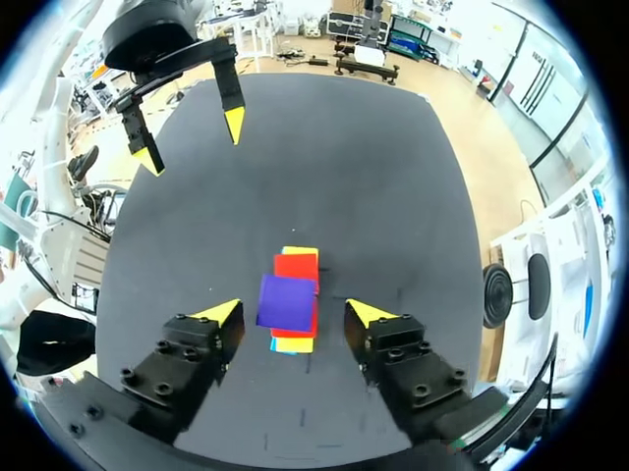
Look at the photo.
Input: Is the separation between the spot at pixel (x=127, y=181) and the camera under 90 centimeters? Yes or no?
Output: no
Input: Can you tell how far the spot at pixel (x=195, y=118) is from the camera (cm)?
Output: about 37.6 centimeters
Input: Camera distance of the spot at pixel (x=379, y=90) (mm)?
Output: about 419 millimeters
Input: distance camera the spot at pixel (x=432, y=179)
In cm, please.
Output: about 31.9 centimeters
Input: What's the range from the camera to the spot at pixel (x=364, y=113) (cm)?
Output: about 37.7 centimeters
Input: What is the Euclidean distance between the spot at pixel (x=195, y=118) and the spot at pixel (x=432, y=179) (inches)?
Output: about 20.1 inches
